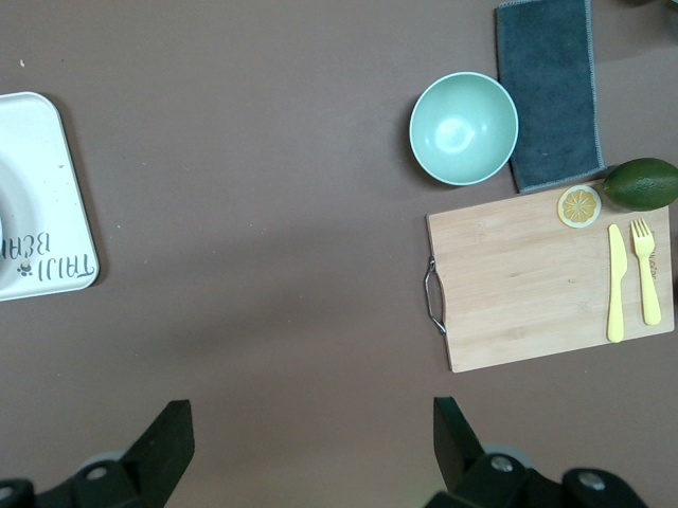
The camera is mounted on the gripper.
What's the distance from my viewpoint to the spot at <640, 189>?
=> Seen from the camera, the spot at <640, 189> lies at a depth of 49.4 cm.
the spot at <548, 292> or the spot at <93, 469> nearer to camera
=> Checking the spot at <548, 292> against the spot at <93, 469>, the one with less depth is the spot at <93, 469>.
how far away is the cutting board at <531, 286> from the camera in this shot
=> The cutting board at <531, 286> appears at a camera distance of 57.5 cm.
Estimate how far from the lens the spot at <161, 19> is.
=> The spot at <161, 19> has a depth from the camera of 51.8 cm.
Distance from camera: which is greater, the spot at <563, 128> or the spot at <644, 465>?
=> When the spot at <563, 128> and the spot at <644, 465> are compared by camera distance, the farther is the spot at <644, 465>.
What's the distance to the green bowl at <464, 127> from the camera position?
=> From where the picture was taken, the green bowl at <464, 127> is about 53.6 cm away.
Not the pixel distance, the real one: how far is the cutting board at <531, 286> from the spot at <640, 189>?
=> The 3D distance between the cutting board at <531, 286> and the spot at <640, 189> comes to 17.6 cm.
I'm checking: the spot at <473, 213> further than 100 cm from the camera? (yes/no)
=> No.
